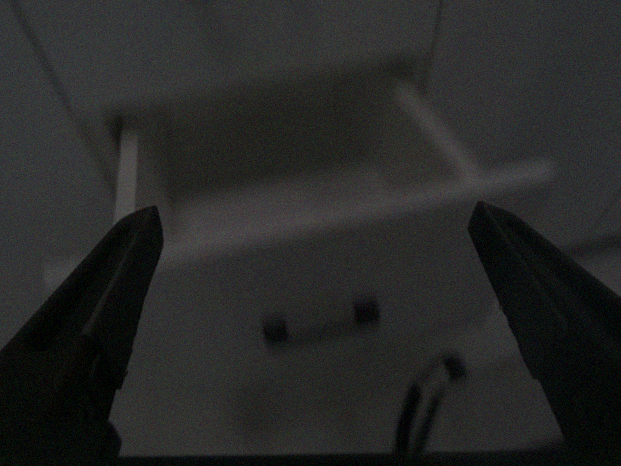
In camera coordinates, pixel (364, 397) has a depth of 71.0 cm.
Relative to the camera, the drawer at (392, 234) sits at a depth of 29.0 cm.
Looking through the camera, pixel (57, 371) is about 7.1 cm away.
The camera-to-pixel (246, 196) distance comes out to 55.5 cm.
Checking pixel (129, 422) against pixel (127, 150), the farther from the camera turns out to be pixel (129, 422).
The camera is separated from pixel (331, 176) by 58.0 cm.
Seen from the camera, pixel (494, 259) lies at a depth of 12.0 cm.
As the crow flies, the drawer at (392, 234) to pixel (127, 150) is 25.9 cm.
